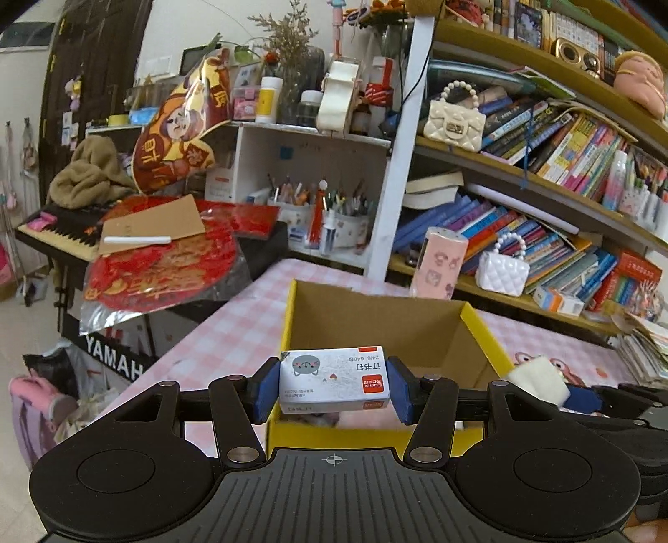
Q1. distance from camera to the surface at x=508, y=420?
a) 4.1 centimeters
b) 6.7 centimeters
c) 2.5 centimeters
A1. b

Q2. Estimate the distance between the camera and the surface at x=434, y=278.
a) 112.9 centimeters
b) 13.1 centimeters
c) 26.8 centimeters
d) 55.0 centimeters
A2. d

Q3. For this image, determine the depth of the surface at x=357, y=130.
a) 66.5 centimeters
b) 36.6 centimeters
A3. a

